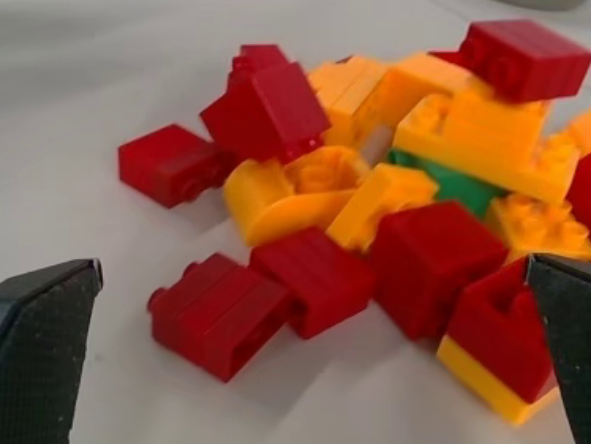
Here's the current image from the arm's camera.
Ranking the surface at (443,114) and the surface at (188,332) by distance from the camera, which comes out farther?
Answer:
the surface at (443,114)
Tell me the distance between the camera and the green block at (447,184).
Answer:
~22.6 cm
I need to know if the surface at (242,294) is closer than 40 cm to the camera.
Answer:
yep
